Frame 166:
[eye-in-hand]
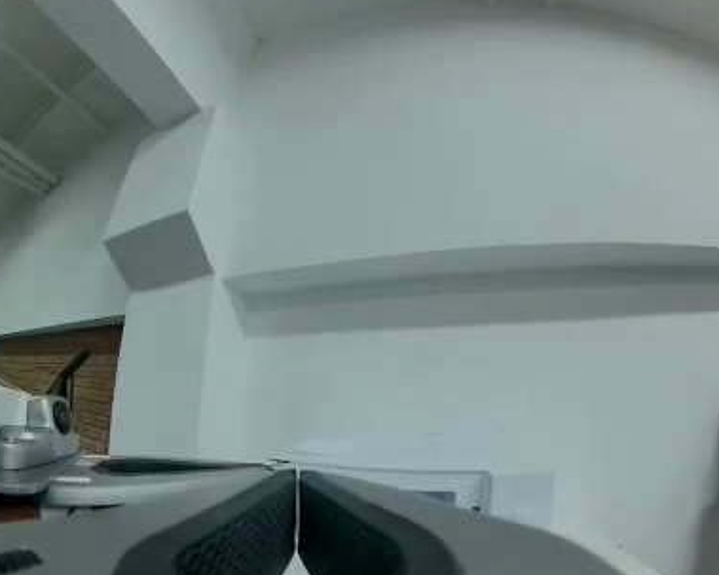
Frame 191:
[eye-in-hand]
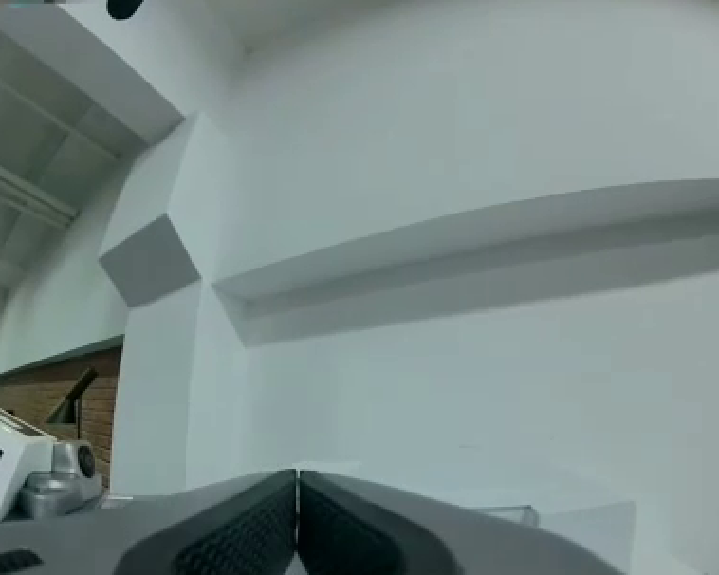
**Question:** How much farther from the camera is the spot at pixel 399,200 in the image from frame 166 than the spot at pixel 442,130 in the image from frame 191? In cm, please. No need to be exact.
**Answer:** 12 cm

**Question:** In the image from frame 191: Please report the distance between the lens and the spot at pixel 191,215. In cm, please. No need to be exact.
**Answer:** About 73 cm

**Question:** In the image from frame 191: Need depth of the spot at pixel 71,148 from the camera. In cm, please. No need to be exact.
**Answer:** About 157 cm

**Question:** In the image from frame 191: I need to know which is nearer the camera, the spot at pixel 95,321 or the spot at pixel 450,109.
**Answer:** The spot at pixel 450,109

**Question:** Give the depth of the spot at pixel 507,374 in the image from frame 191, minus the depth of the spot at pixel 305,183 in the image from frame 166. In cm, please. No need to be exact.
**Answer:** -32 cm

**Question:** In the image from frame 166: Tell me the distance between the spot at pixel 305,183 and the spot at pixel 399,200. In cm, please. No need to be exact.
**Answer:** About 30 cm

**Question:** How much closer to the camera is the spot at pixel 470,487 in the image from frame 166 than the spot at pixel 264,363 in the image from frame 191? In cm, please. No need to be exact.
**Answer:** 40 cm

